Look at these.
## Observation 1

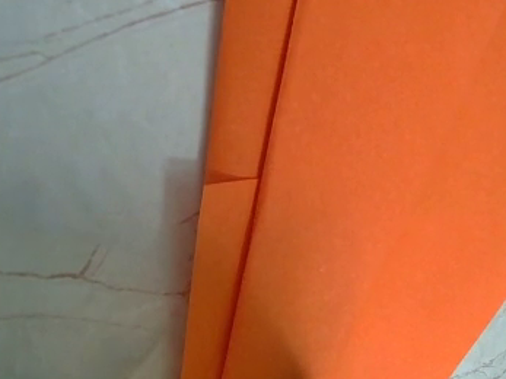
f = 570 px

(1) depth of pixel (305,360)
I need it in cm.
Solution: 9 centimeters
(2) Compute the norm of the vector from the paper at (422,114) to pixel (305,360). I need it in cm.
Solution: 4 centimeters
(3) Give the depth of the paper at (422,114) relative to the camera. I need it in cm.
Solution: 9 centimeters
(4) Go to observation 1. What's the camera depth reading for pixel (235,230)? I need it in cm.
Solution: 8 centimeters
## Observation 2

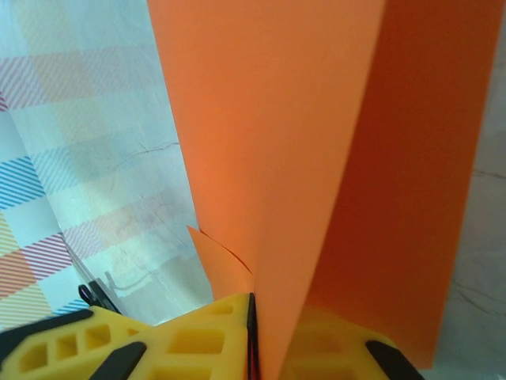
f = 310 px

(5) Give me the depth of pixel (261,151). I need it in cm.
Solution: 9 centimeters
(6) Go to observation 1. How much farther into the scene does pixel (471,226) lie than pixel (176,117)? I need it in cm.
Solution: 4 centimeters
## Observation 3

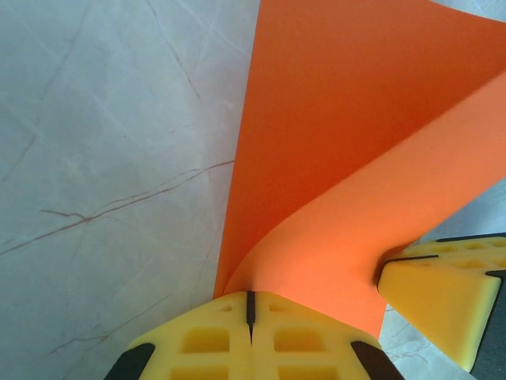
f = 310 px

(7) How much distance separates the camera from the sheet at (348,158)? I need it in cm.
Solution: 10 centimeters
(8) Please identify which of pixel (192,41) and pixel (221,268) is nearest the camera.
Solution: pixel (192,41)
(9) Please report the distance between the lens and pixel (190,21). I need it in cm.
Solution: 6 centimeters
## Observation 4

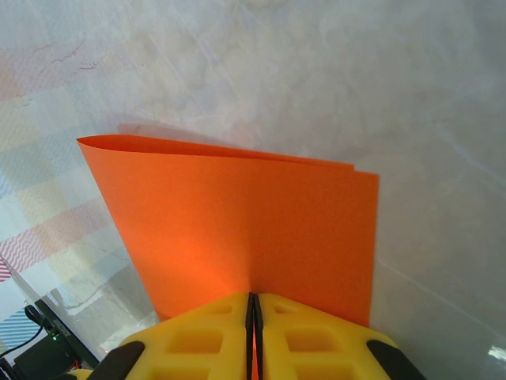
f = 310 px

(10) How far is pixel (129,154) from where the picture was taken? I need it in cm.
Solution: 9 centimeters
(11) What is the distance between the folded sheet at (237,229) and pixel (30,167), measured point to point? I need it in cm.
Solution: 17 centimeters
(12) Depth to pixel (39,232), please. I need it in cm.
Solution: 26 centimeters
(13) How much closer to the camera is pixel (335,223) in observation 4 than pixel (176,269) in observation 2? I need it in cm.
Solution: 12 centimeters
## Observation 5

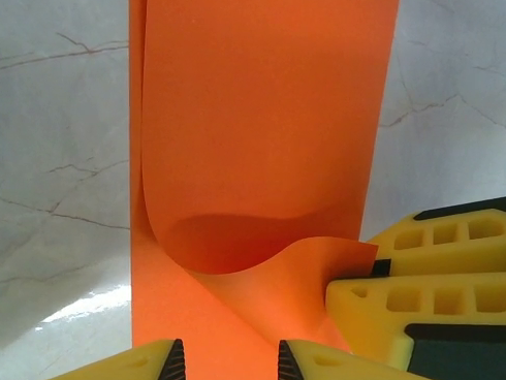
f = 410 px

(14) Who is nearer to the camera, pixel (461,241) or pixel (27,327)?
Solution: pixel (27,327)
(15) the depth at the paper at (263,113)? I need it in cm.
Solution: 13 centimeters
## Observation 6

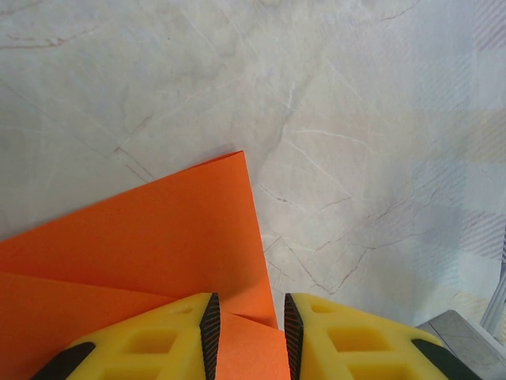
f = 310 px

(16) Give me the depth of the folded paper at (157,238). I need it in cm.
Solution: 8 centimeters
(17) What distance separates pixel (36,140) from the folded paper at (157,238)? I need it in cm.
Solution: 3 centimeters
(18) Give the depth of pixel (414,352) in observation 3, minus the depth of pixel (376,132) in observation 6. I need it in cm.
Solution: 3 centimeters
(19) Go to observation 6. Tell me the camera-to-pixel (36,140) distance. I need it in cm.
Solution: 6 centimeters
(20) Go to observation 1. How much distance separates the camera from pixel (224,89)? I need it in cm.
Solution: 7 centimeters
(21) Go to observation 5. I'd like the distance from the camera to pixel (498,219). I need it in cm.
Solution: 14 centimeters
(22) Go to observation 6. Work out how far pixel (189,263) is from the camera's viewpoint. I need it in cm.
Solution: 9 centimeters
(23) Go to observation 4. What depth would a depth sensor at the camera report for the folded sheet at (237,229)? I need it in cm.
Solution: 8 centimeters
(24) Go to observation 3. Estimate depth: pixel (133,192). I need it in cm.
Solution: 7 centimeters
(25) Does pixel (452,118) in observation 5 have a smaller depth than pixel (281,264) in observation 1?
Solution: no
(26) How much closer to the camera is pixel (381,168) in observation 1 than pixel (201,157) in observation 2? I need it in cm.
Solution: 2 centimeters
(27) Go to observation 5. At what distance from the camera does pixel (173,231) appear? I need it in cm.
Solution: 12 centimeters
